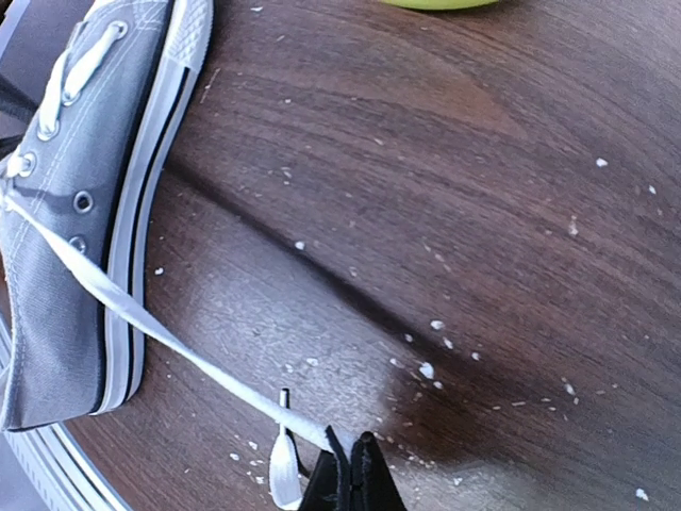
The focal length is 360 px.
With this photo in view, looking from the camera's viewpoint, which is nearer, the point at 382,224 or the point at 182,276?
the point at 382,224

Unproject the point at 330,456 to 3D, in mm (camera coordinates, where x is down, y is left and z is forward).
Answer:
(48, 4, 77)

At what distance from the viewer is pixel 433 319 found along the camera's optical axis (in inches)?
4.42

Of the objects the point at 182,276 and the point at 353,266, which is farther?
the point at 182,276

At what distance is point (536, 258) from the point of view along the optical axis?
103mm

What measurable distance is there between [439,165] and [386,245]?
0.032 metres

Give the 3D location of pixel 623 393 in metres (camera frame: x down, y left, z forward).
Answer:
(0.047, -0.093, 0.090)

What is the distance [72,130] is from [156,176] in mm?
48

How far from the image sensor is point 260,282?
132 mm

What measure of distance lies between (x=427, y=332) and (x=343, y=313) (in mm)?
29

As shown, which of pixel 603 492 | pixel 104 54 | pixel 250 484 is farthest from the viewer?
pixel 250 484

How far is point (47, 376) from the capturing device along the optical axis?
10.7 cm

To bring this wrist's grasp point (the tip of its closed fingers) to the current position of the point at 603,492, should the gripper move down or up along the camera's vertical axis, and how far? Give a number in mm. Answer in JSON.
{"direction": "down", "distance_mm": 33}

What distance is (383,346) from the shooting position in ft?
0.383

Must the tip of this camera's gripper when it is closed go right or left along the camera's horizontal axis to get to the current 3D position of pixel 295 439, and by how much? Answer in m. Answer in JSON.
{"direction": "left", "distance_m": 0.021}

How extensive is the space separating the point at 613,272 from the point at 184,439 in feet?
0.614

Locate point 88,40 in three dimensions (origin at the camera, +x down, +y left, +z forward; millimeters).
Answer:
(-89, 108, 106)

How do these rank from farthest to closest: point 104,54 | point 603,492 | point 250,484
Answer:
point 250,484 → point 104,54 → point 603,492

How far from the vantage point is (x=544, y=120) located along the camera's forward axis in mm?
103

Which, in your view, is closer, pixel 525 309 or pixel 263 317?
pixel 525 309

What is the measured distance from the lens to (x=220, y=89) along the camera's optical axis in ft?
0.471

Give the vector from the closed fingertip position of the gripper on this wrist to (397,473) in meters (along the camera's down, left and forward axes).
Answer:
(0.024, -0.017, 0.021)

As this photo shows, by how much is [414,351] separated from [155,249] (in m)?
0.120

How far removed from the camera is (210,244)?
0.140m

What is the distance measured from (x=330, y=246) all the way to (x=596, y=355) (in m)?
0.098

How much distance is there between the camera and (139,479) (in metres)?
0.153

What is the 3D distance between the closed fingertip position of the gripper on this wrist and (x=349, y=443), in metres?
0.029
